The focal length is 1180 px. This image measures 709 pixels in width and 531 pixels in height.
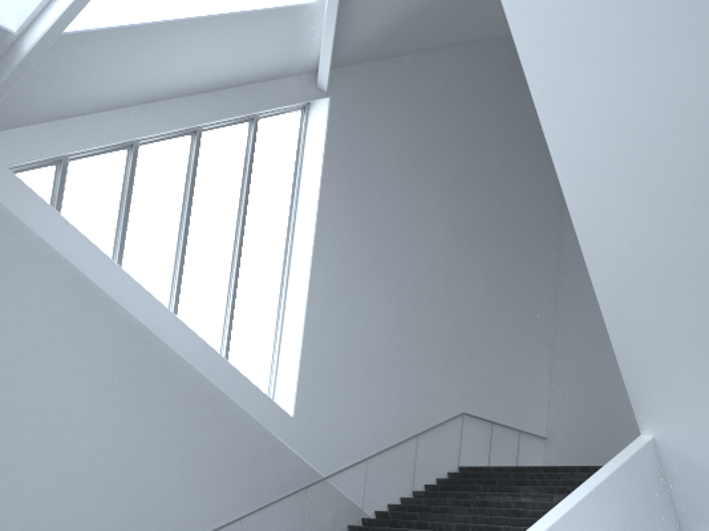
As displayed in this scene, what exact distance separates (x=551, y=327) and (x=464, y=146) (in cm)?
506

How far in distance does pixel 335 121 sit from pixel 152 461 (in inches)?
293

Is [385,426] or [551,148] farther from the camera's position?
[385,426]

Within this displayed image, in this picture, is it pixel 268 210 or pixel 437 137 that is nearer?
pixel 268 210

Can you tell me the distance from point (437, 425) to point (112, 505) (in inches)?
330

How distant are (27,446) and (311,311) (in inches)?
253

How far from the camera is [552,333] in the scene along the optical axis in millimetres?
27363

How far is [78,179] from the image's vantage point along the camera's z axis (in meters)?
17.7

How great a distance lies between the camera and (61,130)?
1677 cm

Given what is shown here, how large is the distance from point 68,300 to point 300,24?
5.89 metres

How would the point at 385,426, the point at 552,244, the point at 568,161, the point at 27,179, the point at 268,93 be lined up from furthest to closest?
the point at 552,244 → the point at 385,426 → the point at 268,93 → the point at 27,179 → the point at 568,161

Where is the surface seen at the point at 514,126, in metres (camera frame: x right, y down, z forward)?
(3.50, -3.04, 26.63)

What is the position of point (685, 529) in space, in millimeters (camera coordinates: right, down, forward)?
(5204, 4157, 18726)

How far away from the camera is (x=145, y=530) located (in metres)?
17.4

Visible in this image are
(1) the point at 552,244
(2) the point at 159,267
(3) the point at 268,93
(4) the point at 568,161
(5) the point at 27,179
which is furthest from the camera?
(1) the point at 552,244

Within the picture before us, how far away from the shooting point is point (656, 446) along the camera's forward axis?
17.7 meters

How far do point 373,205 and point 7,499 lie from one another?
9584 mm

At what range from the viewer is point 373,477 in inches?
858

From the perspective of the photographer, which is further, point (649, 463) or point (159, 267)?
point (159, 267)

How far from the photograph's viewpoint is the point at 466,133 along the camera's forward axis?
25089 mm

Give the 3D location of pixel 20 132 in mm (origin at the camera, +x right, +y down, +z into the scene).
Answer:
(-4628, -1854, 16203)

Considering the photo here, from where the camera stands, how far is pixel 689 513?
18.3 metres

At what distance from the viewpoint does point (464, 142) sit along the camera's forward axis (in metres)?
25.0
